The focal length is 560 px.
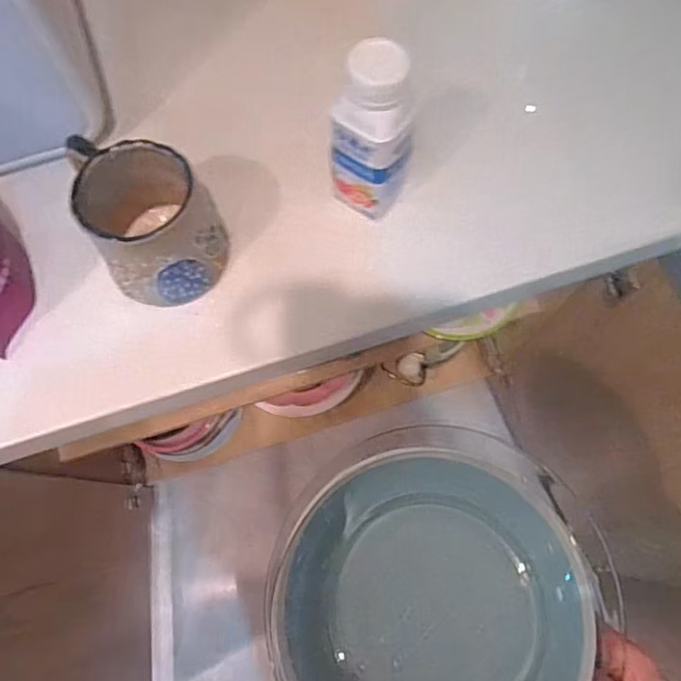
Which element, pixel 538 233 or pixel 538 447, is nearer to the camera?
pixel 538 233

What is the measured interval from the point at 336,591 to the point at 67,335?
27.9 centimetres

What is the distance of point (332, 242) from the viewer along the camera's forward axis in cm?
45.7

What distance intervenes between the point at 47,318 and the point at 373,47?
31.2cm

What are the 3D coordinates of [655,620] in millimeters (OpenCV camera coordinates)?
(446, 397, 797)

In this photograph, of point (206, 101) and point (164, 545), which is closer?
point (206, 101)

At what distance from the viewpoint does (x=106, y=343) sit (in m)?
0.440

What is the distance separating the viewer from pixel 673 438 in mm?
626

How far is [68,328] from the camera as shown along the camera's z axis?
0.439 meters

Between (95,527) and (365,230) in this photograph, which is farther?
(95,527)

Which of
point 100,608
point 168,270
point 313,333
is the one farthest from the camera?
point 100,608

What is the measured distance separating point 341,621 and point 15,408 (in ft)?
0.955

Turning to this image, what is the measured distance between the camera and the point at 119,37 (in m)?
0.517

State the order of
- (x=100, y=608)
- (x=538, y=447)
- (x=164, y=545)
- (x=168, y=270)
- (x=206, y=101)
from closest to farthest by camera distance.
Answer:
1. (x=168, y=270)
2. (x=206, y=101)
3. (x=100, y=608)
4. (x=538, y=447)
5. (x=164, y=545)

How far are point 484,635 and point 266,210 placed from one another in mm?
352

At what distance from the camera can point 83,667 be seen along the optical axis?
2.512 feet

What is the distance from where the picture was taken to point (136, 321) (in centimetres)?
44.0

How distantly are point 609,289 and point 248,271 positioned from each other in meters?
0.426

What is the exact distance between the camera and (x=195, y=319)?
0.439m

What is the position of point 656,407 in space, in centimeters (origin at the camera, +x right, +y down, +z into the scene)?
(35.9, 7.6, 64.0)

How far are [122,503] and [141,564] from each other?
0.126 metres

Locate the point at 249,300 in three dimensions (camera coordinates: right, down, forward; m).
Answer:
(-0.072, -0.032, 0.443)

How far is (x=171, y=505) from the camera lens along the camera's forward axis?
1.166m
